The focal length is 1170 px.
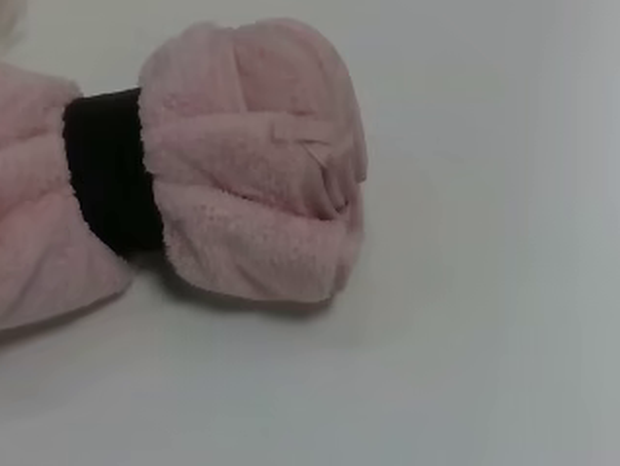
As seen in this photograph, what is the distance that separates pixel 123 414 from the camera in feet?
1.289

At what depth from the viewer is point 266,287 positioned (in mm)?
384

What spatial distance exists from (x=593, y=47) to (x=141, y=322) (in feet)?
0.704

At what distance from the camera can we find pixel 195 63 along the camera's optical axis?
0.387 metres

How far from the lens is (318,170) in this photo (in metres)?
0.367

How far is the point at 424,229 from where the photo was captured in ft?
1.401

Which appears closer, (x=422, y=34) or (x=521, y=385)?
(x=521, y=385)

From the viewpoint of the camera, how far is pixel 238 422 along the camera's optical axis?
1.261ft

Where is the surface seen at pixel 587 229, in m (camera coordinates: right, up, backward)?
(0.100, 0.002, -0.417)

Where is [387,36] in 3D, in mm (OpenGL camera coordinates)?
(33, 83, -501)

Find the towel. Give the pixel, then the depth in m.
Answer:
(244,158), 0.369 m

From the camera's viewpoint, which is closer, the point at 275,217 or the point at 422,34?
the point at 275,217

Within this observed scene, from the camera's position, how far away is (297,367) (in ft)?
1.298

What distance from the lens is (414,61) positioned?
48.8cm

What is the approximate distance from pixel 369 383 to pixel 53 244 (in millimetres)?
111

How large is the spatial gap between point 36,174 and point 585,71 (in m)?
0.221

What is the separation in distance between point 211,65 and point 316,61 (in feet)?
0.112
